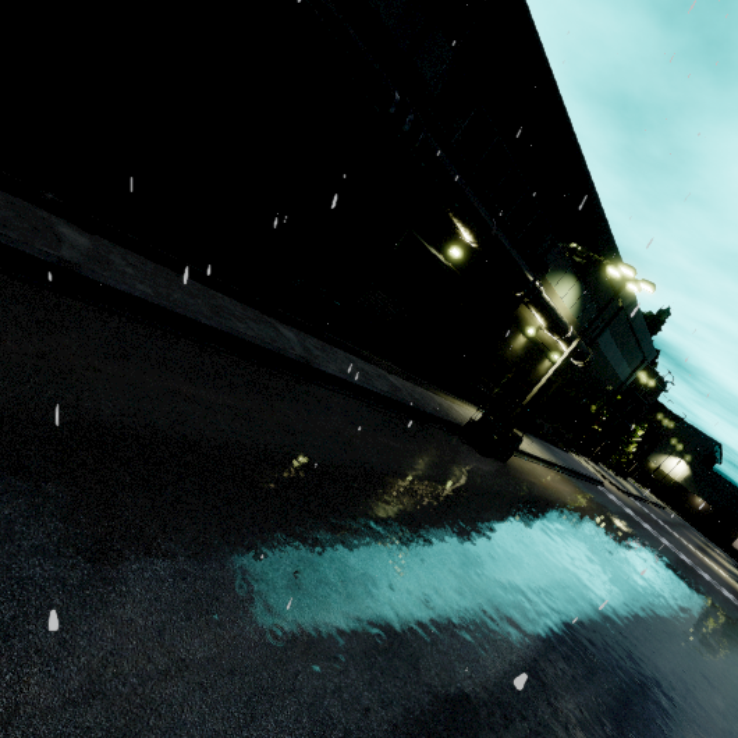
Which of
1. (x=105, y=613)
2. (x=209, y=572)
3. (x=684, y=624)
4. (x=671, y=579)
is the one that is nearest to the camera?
(x=105, y=613)

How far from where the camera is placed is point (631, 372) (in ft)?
118

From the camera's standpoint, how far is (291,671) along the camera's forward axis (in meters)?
3.63

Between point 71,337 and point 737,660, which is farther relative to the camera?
point 737,660

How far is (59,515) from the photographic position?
3570mm

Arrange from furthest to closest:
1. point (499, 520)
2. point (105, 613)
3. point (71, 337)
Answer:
point (499, 520), point (71, 337), point (105, 613)

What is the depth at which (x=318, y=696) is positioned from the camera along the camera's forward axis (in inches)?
141

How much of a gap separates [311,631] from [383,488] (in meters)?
3.89

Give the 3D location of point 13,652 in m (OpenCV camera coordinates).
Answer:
(-2.06, 1.65, 2.64)

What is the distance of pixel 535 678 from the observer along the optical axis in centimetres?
574

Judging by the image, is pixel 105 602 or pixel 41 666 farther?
pixel 105 602

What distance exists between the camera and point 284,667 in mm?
3626

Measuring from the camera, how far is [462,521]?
29.4 feet

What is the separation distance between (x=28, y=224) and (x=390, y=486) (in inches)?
289

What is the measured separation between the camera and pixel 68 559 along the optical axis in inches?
131

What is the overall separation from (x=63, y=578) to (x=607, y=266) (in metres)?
24.5

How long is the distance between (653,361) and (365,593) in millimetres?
67858

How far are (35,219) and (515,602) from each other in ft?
33.6

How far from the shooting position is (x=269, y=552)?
4.69m

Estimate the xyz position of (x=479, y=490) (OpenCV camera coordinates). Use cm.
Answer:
(295, 325, 1164)

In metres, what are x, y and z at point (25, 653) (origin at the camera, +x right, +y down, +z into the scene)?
(-2.02, 1.68, 2.67)

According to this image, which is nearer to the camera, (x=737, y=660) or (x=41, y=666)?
(x=41, y=666)

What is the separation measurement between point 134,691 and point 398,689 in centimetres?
243
